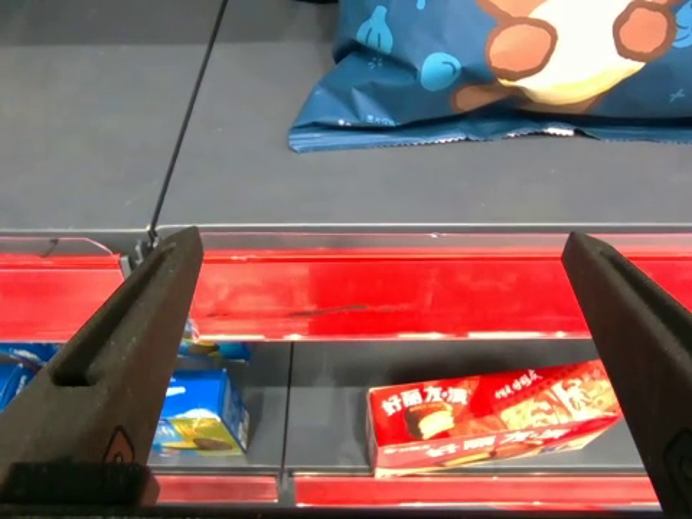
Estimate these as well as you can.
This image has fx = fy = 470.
distance from camera to the blue box at pixel column 205, row 411: 43.0 centimetres.
which nearer the red shelf rail at pixel column 384, row 294 vs the red-brown box at pixel column 492, row 418: The red shelf rail.
the spot at pixel column 240, row 178 depth: 20.0 centimetres.
